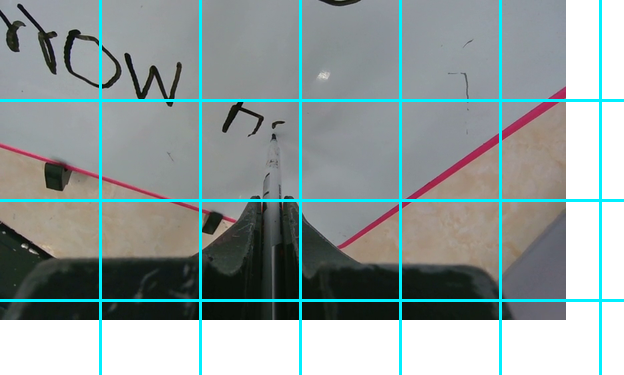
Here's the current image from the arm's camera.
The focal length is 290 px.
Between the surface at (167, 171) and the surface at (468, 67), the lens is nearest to the surface at (468, 67).
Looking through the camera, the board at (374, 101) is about 15.8 cm away.
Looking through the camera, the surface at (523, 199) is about 38.3 cm away.
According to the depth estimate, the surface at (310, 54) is 14.3 cm from the camera.
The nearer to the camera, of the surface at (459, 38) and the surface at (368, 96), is the surface at (459, 38).
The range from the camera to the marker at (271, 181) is 14.6 cm.
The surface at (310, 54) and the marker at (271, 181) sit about 6.6 cm from each other.
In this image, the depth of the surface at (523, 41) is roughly 12.8 cm.
